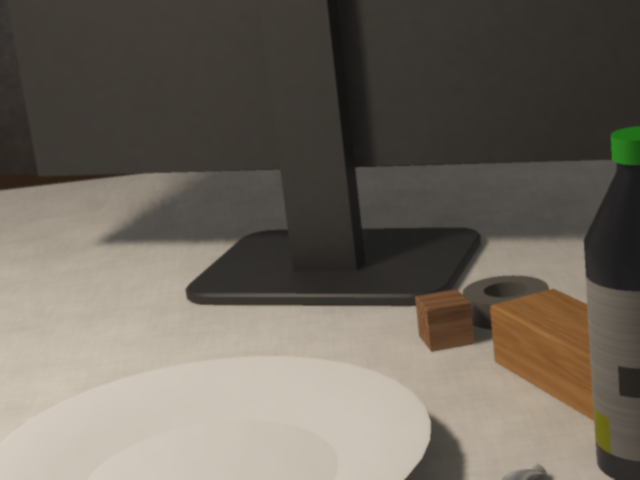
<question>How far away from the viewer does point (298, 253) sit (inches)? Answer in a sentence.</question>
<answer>Looking through the camera, point (298, 253) is about 43.9 in away.</answer>
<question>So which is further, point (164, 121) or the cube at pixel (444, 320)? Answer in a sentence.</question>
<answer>Comparing point (164, 121) with the cube at pixel (444, 320), the object at greater depth is point (164, 121).</answer>
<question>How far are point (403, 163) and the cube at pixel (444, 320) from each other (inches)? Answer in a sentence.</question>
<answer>Measured in 3D, the distance from point (403, 163) to the cube at pixel (444, 320) is 7.4 in.</answer>
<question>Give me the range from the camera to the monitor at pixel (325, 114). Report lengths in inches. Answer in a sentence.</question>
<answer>Measured from the camera, the monitor at pixel (325, 114) is 42.1 in away.</answer>
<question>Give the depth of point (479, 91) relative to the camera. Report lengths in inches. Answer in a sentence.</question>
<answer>Point (479, 91) lies at roughly 41.5 in from the camera.</answer>
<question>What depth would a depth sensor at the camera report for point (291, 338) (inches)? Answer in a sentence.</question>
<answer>Measured from the camera, point (291, 338) is 39.6 in away.</answer>
